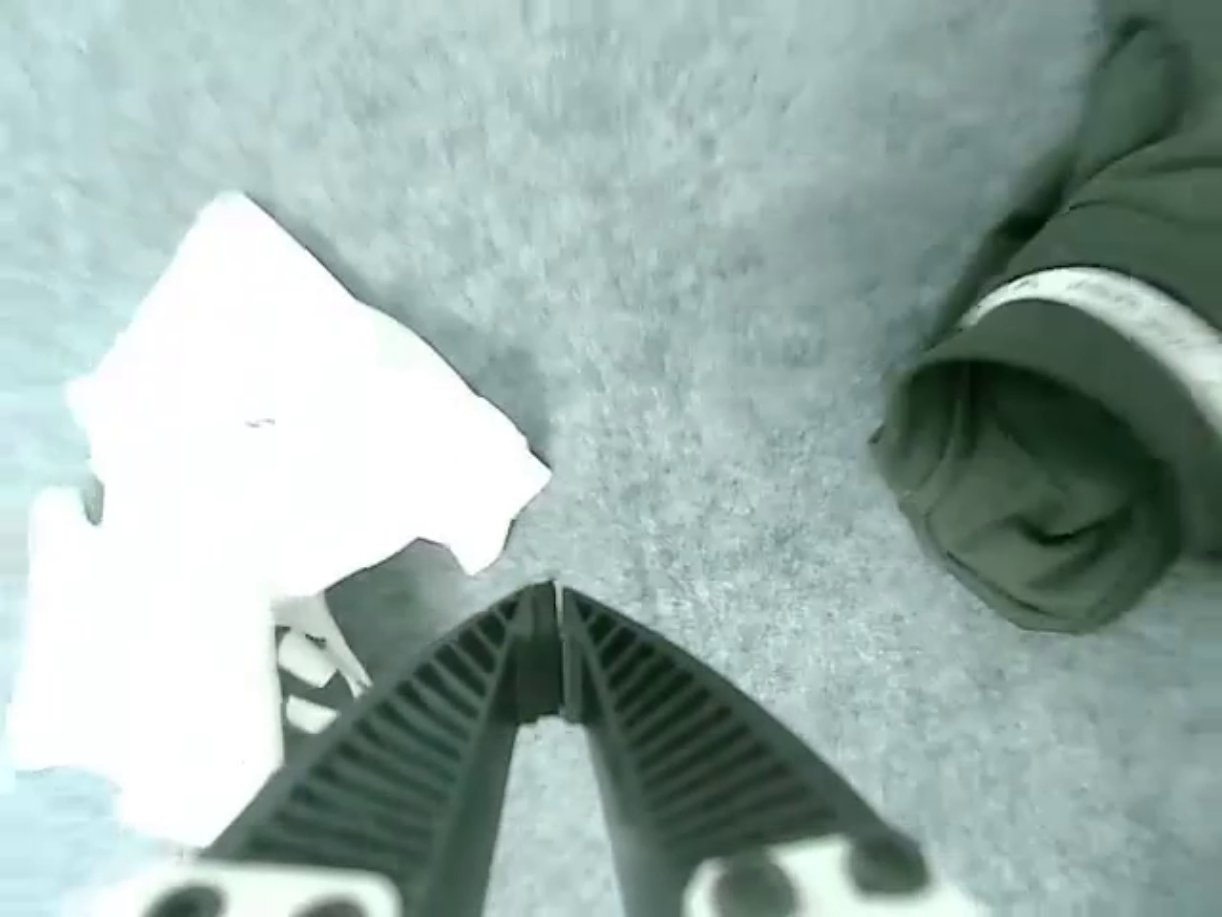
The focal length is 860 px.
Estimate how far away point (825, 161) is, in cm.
24.4
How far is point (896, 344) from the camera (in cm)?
23.7
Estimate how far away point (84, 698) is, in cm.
24.8
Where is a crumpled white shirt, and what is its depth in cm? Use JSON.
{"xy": [270, 461], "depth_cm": 23.1}
